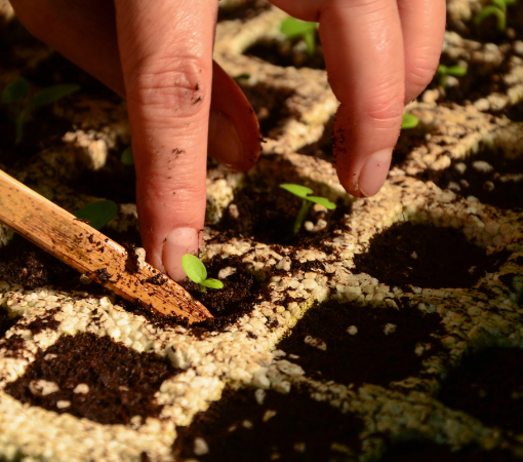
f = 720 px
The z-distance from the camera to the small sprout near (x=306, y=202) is 17.3 cm.
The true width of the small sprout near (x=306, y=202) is 1.3 cm.
